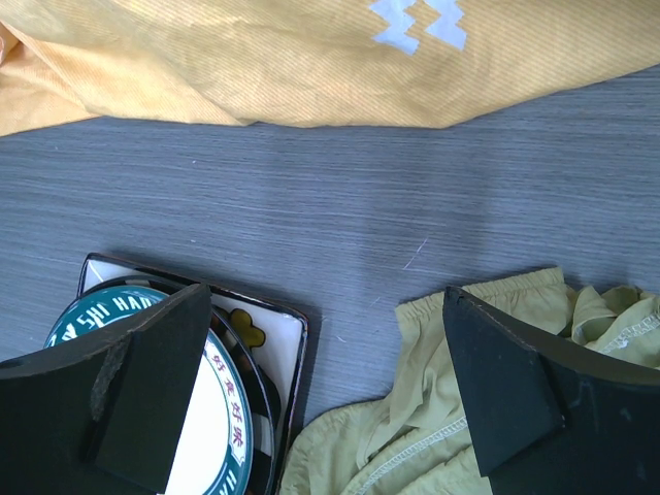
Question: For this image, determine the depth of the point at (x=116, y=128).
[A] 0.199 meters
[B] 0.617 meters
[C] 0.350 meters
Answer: C

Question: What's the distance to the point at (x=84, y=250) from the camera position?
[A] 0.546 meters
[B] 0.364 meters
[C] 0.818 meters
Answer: B

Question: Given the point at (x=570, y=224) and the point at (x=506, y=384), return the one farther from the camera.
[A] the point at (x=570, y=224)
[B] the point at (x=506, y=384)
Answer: A

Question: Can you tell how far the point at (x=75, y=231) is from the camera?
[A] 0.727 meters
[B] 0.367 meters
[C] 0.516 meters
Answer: B

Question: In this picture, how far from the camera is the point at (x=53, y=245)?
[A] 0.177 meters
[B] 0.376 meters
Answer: B

